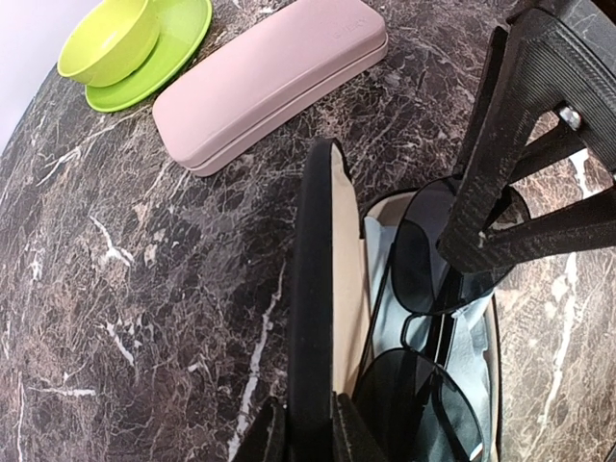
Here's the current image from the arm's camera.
[request] How far does the arm still need to advance before the fingertips are even with the case at column 313, row 45?
[reply] roughly 14.9 centimetres
[request] How far does the arm still need to advance before the fingertips are even with the bowl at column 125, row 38?
[reply] roughly 19.2 centimetres
[request] How far does the arm still need to advance before the fingertips are even with the saucer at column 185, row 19?
[reply] roughly 25.3 centimetres
